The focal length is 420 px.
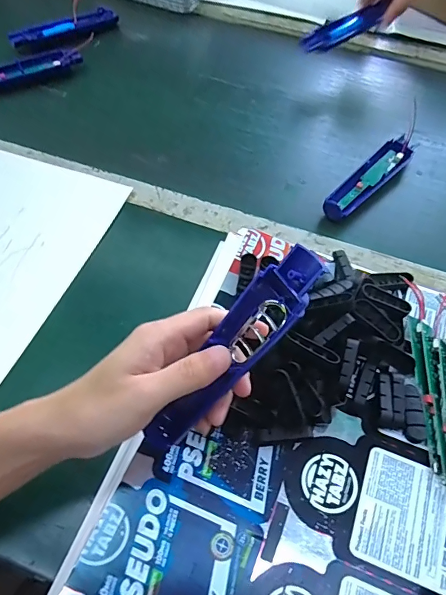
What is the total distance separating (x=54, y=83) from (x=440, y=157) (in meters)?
0.55

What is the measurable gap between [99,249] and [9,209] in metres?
0.12

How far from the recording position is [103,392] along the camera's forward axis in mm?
251

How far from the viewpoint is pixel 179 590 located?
10.95 inches

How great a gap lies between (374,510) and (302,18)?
76.0 cm

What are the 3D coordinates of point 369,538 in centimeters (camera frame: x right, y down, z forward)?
(10.8, 17.7, 29.8)

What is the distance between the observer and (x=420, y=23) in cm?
71.3

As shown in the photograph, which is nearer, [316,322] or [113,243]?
[316,322]

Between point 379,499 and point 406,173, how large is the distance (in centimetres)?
40.6

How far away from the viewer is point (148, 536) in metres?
0.30

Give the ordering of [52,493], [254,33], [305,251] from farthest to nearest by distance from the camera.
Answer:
[254,33], [52,493], [305,251]

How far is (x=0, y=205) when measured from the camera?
0.47 m

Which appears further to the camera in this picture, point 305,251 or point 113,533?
point 113,533

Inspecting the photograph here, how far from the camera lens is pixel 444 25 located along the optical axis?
0.71 meters

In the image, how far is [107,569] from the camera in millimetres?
283

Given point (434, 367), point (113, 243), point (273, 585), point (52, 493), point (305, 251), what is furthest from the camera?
point (113, 243)

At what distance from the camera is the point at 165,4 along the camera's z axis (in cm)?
73.8

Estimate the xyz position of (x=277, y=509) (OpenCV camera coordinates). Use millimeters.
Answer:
(41, 160, 308)

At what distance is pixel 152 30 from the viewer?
73.8 centimetres

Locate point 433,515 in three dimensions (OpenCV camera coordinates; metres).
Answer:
(0.160, 0.166, 0.307)

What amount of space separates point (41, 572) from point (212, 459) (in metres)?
0.14

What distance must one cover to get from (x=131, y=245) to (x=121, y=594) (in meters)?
0.31

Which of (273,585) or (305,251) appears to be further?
(273,585)
